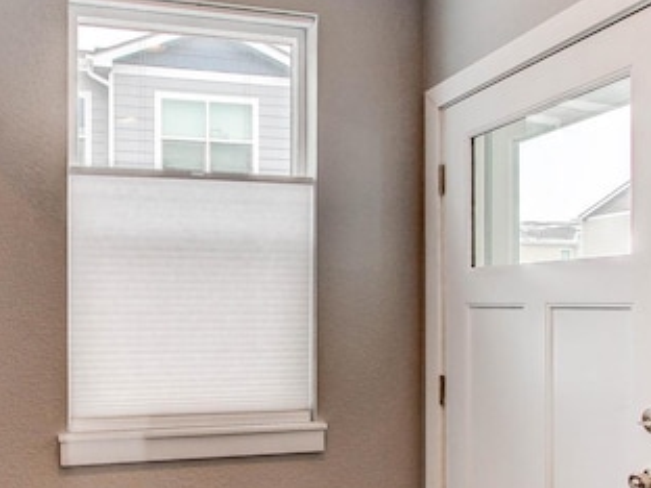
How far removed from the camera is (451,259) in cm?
234

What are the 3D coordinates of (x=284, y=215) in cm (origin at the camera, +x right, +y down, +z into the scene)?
(-15, -9, 231)

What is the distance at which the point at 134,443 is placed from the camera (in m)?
2.01

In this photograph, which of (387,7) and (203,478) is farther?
(387,7)

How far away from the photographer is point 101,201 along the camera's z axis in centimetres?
207

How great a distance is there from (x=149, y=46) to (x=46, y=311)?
3.16 feet

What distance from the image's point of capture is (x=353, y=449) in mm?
2312

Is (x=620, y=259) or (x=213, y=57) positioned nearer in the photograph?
(x=620, y=259)

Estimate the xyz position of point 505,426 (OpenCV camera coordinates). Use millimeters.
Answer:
(543, 567, 2053)

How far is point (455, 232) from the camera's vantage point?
7.61ft

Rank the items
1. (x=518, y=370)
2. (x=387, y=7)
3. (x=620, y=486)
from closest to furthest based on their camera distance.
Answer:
(x=620, y=486), (x=518, y=370), (x=387, y=7)

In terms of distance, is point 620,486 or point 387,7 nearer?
point 620,486

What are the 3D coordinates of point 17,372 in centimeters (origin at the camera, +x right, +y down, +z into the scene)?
(-97, 40, 191)

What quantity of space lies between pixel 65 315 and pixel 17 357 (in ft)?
0.65

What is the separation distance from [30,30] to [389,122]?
4.17 ft

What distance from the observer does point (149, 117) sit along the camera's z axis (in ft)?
7.18

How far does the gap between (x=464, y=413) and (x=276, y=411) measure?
63cm

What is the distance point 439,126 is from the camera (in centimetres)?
243

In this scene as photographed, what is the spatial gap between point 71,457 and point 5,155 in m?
0.98

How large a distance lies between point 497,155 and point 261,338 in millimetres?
966

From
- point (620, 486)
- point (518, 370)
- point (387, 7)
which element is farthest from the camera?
point (387, 7)

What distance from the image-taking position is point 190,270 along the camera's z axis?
2.15 m

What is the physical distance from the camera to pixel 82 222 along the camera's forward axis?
6.70ft
